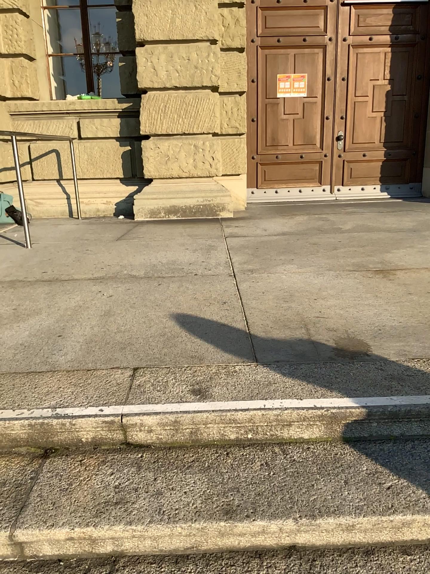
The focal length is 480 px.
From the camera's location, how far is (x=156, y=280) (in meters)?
3.09

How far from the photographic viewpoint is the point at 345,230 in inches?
174

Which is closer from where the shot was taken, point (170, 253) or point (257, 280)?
point (257, 280)

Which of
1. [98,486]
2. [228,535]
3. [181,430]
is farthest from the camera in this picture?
[181,430]

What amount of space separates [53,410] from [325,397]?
2.97 feet

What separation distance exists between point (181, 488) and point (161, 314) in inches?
46.7

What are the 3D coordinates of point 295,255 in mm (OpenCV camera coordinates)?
(625, -192, 3645)

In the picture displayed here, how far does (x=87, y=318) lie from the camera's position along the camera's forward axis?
2443 millimetres

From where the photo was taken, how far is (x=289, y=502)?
133 cm

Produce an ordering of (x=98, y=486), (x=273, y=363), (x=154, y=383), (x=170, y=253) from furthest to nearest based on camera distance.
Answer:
(x=170, y=253)
(x=273, y=363)
(x=154, y=383)
(x=98, y=486)

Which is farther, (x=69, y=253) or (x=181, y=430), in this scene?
(x=69, y=253)

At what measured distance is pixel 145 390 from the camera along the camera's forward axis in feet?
5.52

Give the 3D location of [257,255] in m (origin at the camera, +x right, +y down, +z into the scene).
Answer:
(0.34, -0.19, 3.68)

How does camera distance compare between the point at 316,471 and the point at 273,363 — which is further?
the point at 273,363

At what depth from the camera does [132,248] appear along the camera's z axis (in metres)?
4.02

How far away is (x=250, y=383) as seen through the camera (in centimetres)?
171

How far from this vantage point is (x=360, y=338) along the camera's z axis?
2.09 meters

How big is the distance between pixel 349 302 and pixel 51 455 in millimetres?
1669

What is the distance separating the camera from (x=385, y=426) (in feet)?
5.27

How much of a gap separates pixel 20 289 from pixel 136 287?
739mm

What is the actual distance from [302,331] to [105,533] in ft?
4.08

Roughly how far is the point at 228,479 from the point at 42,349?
106cm

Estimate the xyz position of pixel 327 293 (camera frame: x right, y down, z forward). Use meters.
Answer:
(0.65, 0.07, 2.73)
